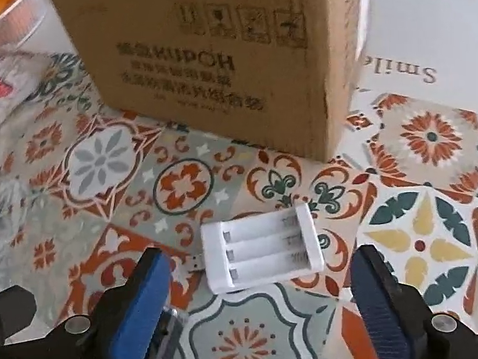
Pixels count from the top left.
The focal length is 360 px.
What's the depth of the white battery holder at (270, 247) in this frame in mm? Judging by eye, the white battery holder at (270, 247) is 231 millimetres from the camera.
What's the depth of the cardboard box at (218, 21) in this frame in mm? Judging by eye, the cardboard box at (218, 21) is 196 millimetres from the camera.
Please estimate the real-world length of the white battery holder at (270, 247), taking its longest visible dimension. [mm] Measured end to end, the white battery holder at (270, 247) is approximately 73 millimetres.
